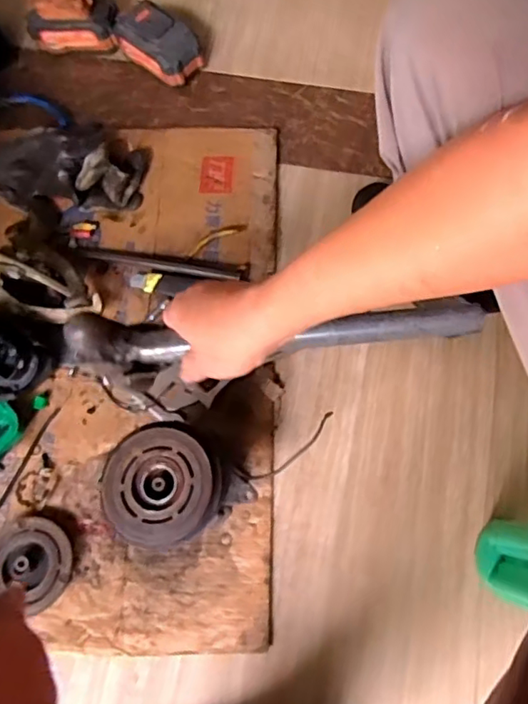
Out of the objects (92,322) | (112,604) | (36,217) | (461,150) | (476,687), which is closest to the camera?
(461,150)

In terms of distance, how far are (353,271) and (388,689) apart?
0.539 metres

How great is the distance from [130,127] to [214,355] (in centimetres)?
60.7

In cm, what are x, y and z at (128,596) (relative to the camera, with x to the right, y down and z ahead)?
(-15.3, 28.1, 71.1)

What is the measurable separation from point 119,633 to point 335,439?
32.8 centimetres

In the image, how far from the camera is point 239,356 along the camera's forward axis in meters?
0.400

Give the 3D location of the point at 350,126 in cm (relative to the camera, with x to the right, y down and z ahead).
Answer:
(13.6, -35.4, 83.7)

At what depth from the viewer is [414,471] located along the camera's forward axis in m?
0.720

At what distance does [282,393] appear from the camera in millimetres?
747

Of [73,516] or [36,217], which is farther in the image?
[36,217]

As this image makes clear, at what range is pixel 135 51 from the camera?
2.789ft

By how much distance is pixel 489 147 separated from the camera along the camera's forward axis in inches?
10.46

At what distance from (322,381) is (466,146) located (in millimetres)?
494

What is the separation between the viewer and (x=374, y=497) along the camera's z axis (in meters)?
0.714

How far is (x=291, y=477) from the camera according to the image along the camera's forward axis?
2.352 ft

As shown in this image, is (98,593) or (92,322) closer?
(92,322)

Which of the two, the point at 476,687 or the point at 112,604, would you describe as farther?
the point at 112,604

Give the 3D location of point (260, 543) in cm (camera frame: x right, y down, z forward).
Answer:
(-0.1, 22.6, 70.6)

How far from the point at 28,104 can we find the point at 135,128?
0.181m

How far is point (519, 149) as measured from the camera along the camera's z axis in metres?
0.253

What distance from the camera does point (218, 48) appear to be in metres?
0.900

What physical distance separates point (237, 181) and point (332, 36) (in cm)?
33.6

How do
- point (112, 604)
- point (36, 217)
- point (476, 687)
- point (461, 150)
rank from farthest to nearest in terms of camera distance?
point (36, 217), point (112, 604), point (476, 687), point (461, 150)
